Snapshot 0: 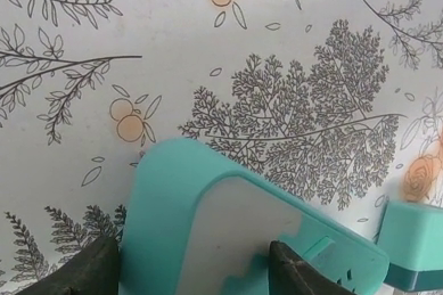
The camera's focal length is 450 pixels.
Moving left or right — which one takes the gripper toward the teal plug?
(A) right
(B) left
A
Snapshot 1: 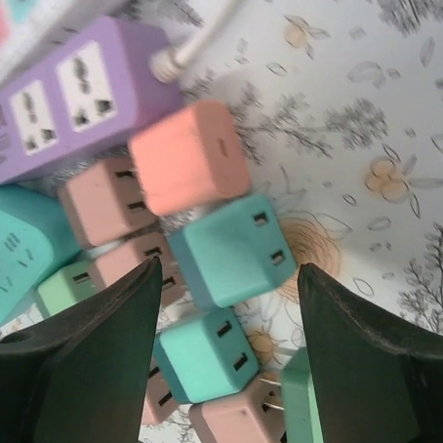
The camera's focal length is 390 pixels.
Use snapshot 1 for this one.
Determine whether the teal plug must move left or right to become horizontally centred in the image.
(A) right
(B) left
A
